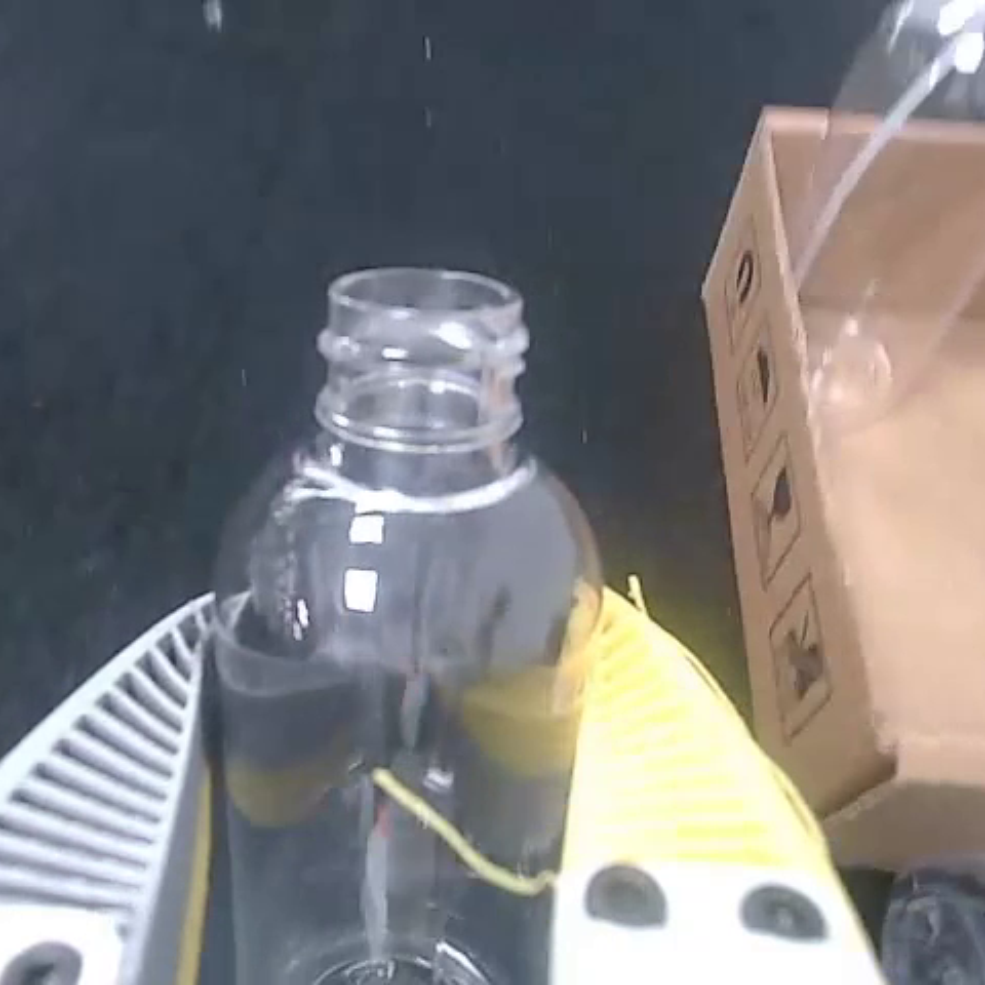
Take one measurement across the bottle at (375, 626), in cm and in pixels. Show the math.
Physical span ~ 4.4 cm
Opposite edges: (214, 626), (592, 626)
Apparent span = 592 - 214 = 378 px
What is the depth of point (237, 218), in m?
0.286
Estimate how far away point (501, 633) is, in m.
0.100
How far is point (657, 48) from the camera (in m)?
0.340
